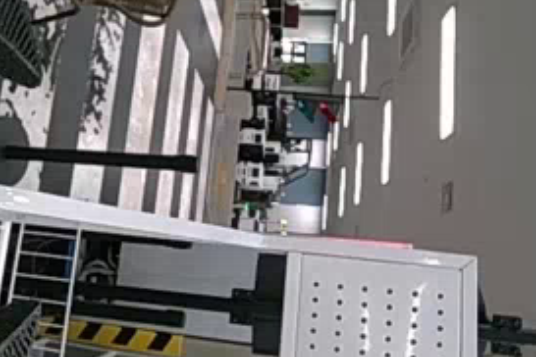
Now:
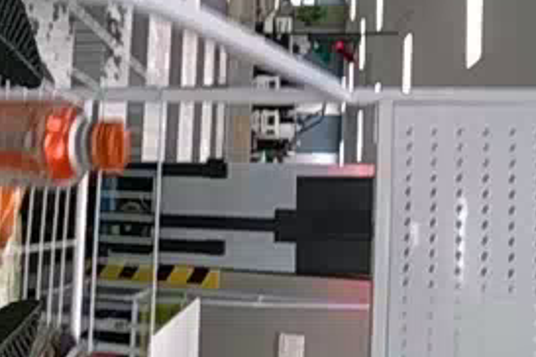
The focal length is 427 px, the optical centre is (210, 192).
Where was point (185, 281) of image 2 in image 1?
[146, 347]
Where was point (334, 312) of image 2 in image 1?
out of view
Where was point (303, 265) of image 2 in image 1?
[258, 345]
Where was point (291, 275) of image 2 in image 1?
[250, 350]
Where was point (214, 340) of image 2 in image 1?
out of view
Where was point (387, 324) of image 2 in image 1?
out of view
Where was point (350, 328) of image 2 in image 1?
out of view
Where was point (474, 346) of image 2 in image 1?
out of view
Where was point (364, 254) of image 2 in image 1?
hidden
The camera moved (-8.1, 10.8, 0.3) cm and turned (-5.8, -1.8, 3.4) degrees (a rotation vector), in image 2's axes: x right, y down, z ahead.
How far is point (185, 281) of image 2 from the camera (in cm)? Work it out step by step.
Match in image 1: (146, 347)
Lens distortion: small
Corrected for the turn = (146, 347) rotated by (5.8, 1.8, -3.4) degrees = (169, 302)
Disparity in y = 302 − 281 = 21 px
Pixels from centre = 302 − 192 = 110 px
Depth = (focal length × move down − pixels from centre × move ahead) / disparity = (427 × 10.8 − 110 × 0.3) / 21 = (4611.6 − 33) / 21 = 4578.6 / 21 = 218.0 cm
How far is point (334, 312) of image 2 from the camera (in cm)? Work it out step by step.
Match in image 1: out of view, so can't triangulate
Estimated depth ≈ 202.3 cm
